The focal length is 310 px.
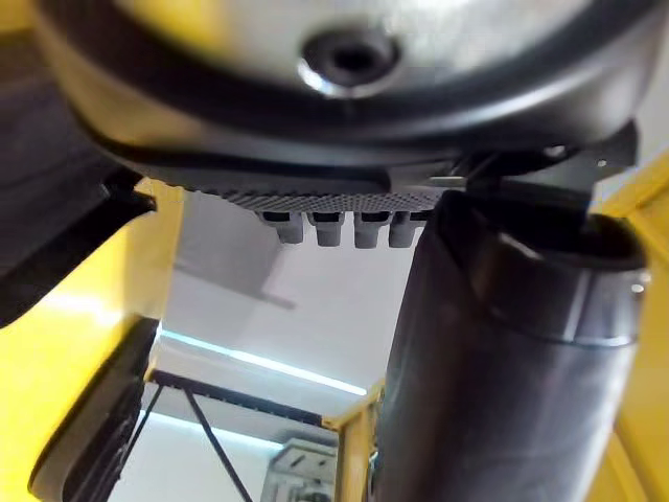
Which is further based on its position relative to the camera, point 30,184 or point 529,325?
point 30,184

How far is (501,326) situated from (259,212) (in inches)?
3.23

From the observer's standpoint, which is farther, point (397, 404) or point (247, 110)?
point (397, 404)

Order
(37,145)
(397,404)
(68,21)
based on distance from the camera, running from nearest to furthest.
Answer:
(68,21) < (397,404) < (37,145)

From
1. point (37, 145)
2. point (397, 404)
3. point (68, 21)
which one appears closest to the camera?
point (68, 21)

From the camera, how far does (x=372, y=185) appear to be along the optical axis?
6.2cm

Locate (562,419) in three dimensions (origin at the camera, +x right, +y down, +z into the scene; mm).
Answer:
(32, 22, 46)

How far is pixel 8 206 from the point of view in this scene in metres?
0.161

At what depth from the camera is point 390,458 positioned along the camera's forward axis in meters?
0.072

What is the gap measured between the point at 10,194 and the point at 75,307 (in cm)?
20.1

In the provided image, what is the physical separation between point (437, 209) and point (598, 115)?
0.088 feet

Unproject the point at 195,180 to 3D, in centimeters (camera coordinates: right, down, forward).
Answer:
(-2.9, -1.7, 6.0)

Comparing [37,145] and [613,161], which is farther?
[37,145]

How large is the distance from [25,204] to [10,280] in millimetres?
44

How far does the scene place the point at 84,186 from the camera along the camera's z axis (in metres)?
0.219

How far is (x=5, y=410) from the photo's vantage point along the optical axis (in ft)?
0.802

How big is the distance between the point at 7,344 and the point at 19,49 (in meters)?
0.211

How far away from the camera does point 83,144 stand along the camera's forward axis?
7.97 inches

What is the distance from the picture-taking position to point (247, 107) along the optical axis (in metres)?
0.044

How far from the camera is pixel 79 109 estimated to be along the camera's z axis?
0.048 m

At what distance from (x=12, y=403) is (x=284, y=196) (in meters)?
0.343

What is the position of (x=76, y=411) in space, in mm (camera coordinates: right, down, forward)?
(-369, 193, 421)

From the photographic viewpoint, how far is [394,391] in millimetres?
69
